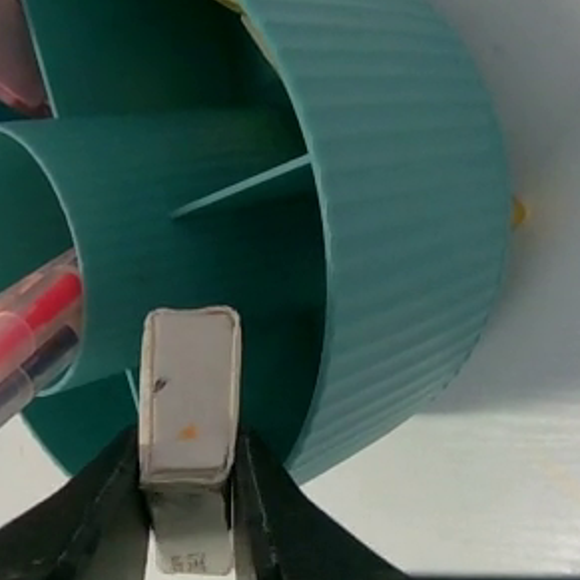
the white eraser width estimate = 1.6cm.
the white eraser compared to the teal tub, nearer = The white eraser.
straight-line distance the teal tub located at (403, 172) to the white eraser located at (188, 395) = 6.4cm.
